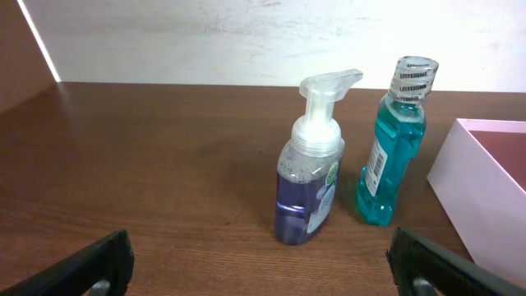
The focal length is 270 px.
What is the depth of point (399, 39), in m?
0.540
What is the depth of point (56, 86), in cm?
62.9
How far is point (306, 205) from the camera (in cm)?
24.2
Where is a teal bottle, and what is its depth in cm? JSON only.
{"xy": [400, 118], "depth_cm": 23.0}
